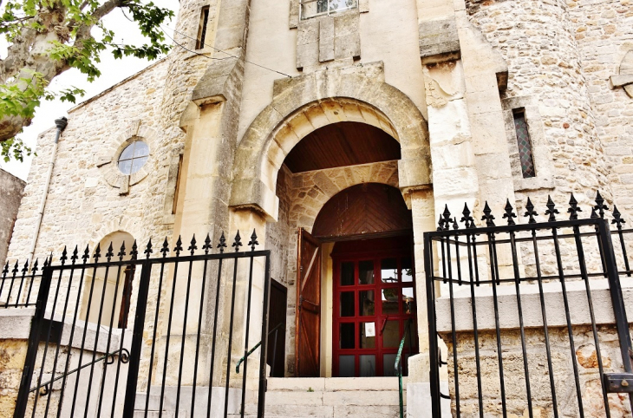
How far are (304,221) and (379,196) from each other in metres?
1.56

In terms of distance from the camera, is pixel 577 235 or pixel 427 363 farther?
pixel 427 363

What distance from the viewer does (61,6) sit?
6.09m

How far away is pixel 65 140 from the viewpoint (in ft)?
44.5

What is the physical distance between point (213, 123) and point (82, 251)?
6.42 meters

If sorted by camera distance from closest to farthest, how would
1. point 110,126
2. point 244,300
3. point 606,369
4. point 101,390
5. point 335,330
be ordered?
point 606,369, point 101,390, point 244,300, point 335,330, point 110,126

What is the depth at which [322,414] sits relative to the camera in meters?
5.41

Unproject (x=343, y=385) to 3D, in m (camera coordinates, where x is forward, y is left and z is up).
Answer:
(5.85, -0.33, -2.15)

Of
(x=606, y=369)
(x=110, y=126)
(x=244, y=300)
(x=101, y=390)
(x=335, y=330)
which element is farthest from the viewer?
(x=110, y=126)

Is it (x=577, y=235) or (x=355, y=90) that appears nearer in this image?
(x=577, y=235)

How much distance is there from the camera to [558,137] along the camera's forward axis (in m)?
7.59

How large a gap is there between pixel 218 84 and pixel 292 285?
395cm

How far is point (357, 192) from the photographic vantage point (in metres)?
9.73

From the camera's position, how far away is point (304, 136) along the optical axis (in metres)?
7.82

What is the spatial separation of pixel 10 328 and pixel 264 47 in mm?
5487

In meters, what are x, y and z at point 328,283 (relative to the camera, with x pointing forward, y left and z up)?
(9.99, -0.24, -1.54)

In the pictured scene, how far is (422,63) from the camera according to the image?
20.4 feet

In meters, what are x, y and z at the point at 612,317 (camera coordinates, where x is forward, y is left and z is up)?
(2.68, -1.65, -0.61)

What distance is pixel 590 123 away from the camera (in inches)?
313

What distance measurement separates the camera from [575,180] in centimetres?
735

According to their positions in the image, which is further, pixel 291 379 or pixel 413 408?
pixel 291 379

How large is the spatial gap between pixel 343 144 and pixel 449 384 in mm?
6331

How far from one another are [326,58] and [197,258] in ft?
14.1
